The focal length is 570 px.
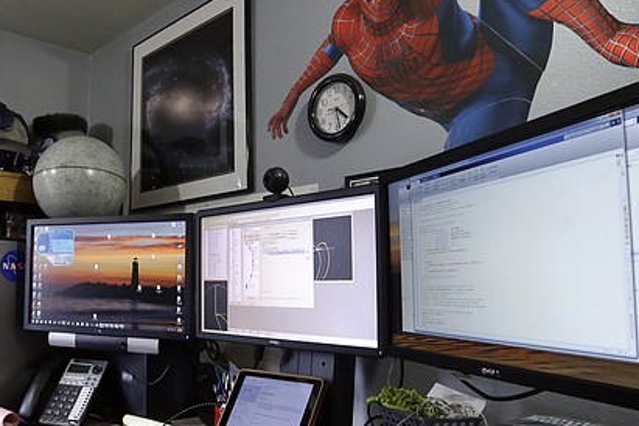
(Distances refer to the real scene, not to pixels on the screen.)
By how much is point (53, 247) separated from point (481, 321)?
1.32 m

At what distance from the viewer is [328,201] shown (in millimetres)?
1270

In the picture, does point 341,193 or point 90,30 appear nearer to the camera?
point 341,193

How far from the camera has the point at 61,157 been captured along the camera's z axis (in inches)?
82.8

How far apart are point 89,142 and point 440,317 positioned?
5.48 feet

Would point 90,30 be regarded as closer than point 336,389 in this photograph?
No

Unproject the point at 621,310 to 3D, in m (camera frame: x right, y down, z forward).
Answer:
(0.36, 0.12, 0.78)

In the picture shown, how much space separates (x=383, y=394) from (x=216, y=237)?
1.95 feet

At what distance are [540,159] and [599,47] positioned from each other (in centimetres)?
62

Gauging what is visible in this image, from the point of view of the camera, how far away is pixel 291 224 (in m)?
1.32

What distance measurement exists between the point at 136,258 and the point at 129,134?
119 centimetres

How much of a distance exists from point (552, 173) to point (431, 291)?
11.9 inches

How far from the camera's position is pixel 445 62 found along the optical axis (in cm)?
159

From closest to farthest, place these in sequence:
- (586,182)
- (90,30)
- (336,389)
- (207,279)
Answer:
(586,182) < (336,389) < (207,279) < (90,30)

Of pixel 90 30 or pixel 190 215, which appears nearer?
pixel 190 215

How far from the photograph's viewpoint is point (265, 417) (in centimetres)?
123

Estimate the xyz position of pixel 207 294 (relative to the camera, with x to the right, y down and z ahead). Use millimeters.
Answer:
(-300, 217, 1476)

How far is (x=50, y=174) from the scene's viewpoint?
209cm

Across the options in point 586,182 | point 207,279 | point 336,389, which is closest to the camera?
point 586,182

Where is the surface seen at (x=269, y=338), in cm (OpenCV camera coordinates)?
(-12, 29, 132)

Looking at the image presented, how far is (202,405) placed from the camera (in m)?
1.58

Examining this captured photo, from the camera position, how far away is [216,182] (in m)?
2.13

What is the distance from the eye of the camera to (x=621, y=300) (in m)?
0.78
